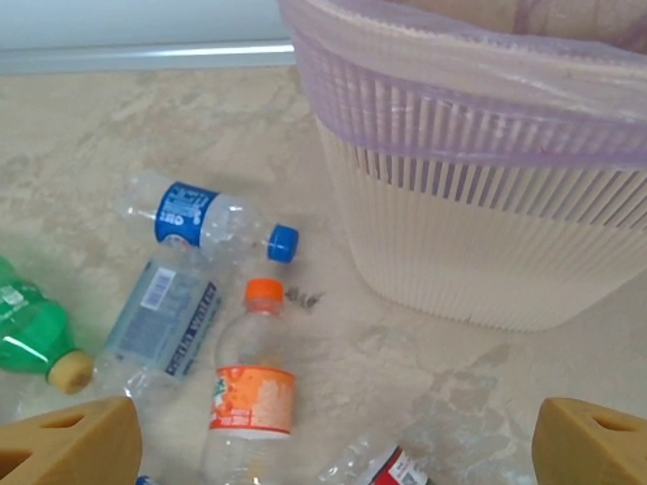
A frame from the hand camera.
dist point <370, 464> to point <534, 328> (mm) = 174
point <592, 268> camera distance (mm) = 276
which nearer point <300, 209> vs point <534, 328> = point <534, 328>
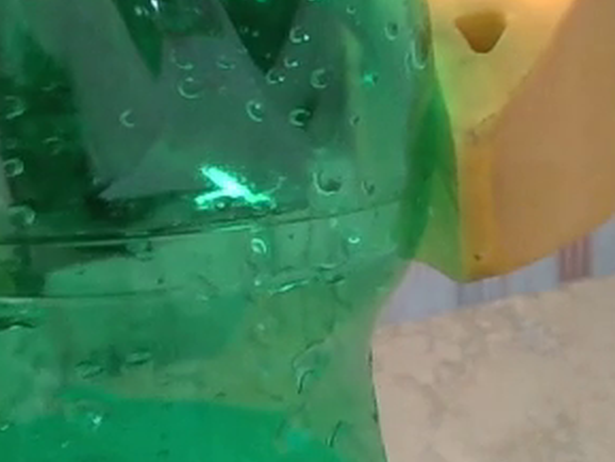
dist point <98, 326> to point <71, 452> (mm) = 11
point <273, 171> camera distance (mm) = 63
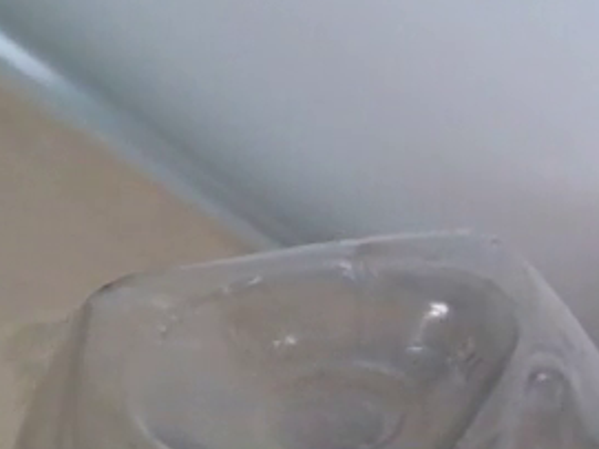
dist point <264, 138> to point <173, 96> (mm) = 74
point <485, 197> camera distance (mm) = 703
